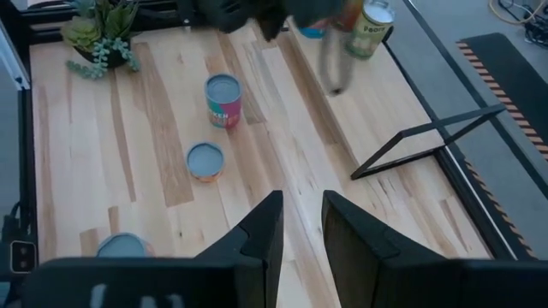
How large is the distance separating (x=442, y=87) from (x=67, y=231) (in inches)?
84.89

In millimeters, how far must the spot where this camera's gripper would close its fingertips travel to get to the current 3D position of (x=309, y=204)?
405

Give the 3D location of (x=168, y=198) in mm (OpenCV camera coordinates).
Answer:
(-190, 75, 471)

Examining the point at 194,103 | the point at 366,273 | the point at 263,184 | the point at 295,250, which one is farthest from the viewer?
the point at 194,103

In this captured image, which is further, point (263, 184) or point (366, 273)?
point (263, 184)

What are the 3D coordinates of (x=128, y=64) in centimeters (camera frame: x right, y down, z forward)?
(-31.3, -18.7, 57.1)

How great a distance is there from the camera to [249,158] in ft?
1.720

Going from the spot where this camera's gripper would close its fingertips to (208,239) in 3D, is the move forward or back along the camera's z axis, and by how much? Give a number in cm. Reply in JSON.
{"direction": "forward", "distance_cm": 34.4}

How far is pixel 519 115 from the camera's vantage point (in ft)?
6.217

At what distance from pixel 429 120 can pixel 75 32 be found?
0.700 m

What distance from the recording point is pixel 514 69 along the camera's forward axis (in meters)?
2.091

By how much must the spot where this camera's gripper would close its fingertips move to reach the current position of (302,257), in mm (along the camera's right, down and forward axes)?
(28, 154, 356)

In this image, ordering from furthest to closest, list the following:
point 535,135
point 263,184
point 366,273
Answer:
1. point 535,135
2. point 263,184
3. point 366,273

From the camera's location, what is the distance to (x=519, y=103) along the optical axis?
194.8 cm

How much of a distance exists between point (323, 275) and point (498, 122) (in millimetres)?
2011

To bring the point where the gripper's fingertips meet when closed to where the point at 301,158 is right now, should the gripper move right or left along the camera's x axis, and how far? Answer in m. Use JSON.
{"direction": "right", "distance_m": 0.033}

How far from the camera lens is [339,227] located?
0.084 m

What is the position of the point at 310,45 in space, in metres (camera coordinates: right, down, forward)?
(0.068, -0.238, 0.607)

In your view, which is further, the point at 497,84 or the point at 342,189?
the point at 497,84

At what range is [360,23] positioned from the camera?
1.796ft

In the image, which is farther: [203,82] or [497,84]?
[497,84]

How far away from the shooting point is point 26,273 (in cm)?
37.2

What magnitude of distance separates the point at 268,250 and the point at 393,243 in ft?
0.096

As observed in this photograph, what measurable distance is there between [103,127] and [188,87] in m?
0.176

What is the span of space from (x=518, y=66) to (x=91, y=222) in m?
2.840

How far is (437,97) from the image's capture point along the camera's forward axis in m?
1.858

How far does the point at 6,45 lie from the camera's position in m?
0.485
